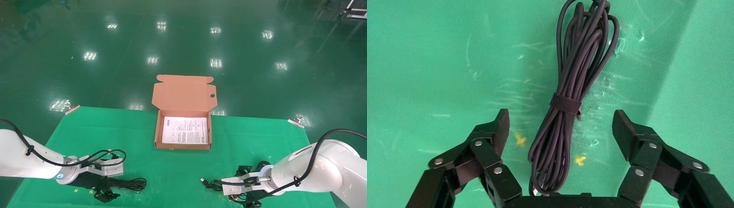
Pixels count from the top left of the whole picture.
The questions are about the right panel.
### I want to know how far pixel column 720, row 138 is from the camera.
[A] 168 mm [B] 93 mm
A

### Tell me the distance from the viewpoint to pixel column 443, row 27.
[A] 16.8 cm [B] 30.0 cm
A

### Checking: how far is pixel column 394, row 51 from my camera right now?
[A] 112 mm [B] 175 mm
B

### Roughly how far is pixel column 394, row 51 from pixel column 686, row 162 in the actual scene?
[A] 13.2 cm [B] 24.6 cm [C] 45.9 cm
B

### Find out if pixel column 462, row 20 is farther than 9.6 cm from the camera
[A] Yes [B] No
A

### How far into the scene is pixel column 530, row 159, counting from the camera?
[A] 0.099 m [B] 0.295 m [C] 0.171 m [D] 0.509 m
C

